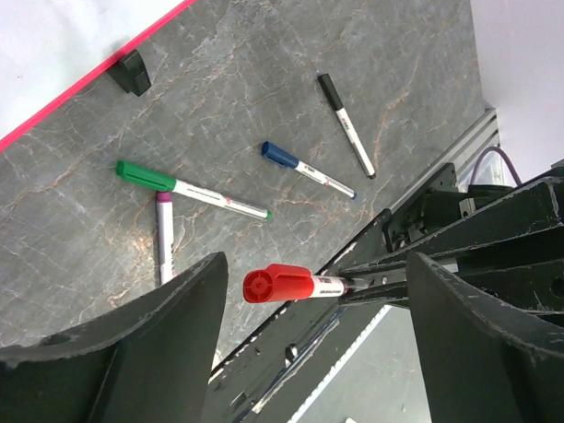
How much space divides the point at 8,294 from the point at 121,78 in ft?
0.495

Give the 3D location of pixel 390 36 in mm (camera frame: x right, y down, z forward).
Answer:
(134, -217, 481)

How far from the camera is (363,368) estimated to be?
0.512 m

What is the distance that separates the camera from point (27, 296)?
0.265 metres

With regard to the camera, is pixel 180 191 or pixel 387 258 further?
pixel 180 191

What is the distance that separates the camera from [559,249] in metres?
0.157

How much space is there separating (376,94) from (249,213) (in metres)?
0.234

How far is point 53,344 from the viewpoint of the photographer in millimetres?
72

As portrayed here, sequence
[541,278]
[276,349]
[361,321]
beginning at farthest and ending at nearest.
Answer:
[361,321] > [276,349] > [541,278]

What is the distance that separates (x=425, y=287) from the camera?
0.386ft

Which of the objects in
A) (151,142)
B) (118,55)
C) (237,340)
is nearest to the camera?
(118,55)

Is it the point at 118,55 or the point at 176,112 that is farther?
the point at 176,112

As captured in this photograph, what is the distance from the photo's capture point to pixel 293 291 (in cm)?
16.2

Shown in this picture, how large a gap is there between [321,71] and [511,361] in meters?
0.386

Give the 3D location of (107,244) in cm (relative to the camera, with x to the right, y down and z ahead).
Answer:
(-12.2, 2.3, 29.3)

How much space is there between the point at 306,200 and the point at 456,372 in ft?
1.085

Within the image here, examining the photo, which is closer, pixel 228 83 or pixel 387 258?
pixel 387 258

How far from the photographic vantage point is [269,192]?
1.256 feet

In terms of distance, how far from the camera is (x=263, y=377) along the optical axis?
400 mm

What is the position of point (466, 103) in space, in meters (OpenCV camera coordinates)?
(0.310, -0.181, 0.639)

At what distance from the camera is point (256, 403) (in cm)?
39.5

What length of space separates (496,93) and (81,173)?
0.703 m

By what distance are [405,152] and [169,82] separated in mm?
337
